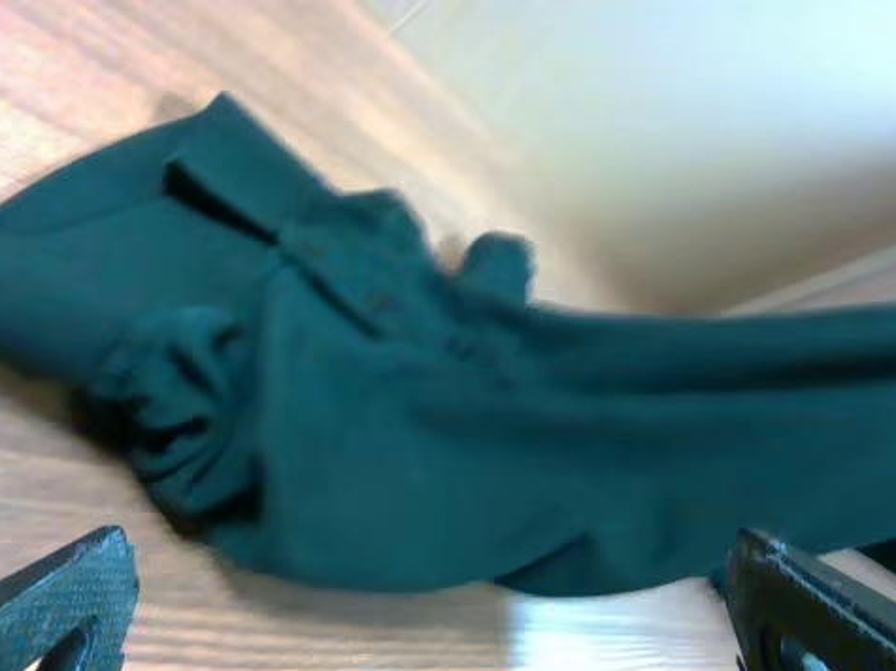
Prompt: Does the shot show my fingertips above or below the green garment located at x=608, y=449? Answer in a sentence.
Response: In the shot, the fingertips are below the green garment located at x=608, y=449.

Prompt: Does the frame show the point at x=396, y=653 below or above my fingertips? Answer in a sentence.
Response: In the frame, the point at x=396, y=653 is below the fingertips.

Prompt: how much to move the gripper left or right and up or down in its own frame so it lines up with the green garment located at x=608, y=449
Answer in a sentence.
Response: The alignment correction needed for the green garment located at x=608, y=449 in the end effector's frame is 7.7 cm right and 9.0 cm down.

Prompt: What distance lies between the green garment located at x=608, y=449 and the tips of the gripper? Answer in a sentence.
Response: The separation between the fingertips and the green garment located at x=608, y=449 measures 19.1 cm.

